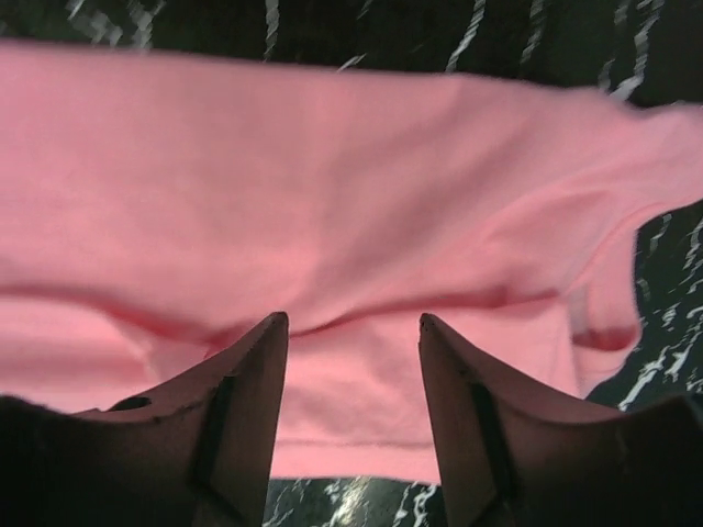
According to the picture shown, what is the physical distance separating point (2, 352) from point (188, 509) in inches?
6.37

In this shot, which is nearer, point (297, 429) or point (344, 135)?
point (344, 135)

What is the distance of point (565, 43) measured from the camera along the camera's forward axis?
164 millimetres

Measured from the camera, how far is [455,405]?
9.8 cm

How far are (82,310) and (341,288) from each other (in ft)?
0.349

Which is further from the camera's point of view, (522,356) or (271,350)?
(522,356)

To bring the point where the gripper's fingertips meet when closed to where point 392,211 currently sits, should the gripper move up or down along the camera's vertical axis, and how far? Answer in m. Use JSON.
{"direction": "up", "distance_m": 0.043}

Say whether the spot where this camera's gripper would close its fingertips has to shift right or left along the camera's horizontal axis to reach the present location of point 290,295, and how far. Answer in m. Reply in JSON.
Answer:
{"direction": "left", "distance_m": 0.027}

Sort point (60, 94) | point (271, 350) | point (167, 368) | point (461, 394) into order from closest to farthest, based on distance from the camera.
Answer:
point (461, 394) → point (271, 350) → point (60, 94) → point (167, 368)

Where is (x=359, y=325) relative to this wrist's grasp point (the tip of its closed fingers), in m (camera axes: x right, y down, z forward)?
(0.004, 0.007, 0.047)

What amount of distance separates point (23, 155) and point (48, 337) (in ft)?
0.241

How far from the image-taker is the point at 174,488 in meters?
0.061

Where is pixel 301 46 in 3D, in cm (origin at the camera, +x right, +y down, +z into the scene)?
(-1.9, -7.9, 15.3)

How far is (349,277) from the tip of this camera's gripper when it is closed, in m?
0.042

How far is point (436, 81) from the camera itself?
162 mm

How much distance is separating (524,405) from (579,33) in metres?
0.156

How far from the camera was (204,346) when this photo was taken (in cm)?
18.8

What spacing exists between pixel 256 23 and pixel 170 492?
0.145 metres

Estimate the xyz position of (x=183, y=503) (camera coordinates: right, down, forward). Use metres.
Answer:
(-0.027, 0.037, 0.066)

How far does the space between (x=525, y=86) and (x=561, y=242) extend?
0.223 ft

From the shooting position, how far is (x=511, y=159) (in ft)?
0.563

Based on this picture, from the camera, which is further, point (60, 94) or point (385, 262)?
point (385, 262)

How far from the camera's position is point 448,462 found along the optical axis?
106 millimetres

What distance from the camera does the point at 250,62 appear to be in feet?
0.498

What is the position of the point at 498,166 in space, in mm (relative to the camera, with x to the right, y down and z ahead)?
(57, -41, 173)

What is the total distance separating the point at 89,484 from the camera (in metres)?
0.047

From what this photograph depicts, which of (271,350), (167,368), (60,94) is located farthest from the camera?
(167,368)
